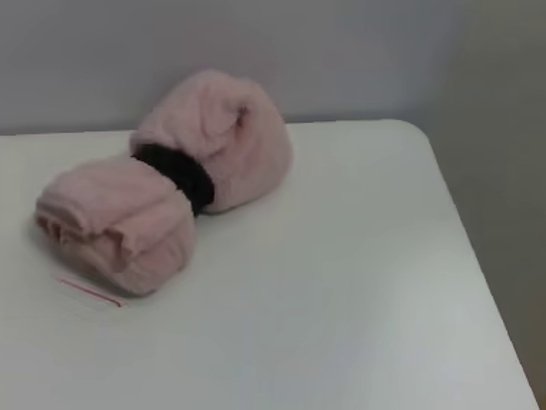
Can you tell how far point [298, 205] is from the camera? A rough figure will do.
Answer: Its depth is about 24 inches.
Can you tell how far point [503, 236] is from the camera? A rough figure will do.
Answer: Its depth is about 32 inches.
Can you tell how far point [257, 46] is from the camera? A rough figure will do.
Answer: Its depth is about 25 inches.
Can you tell how far point [250, 190] is from the camera? A rough figure will do.
Answer: Its depth is about 23 inches.
Can you tell how far point [376, 173] is from the camera? A rough figure will do.
Answer: Its depth is about 25 inches.
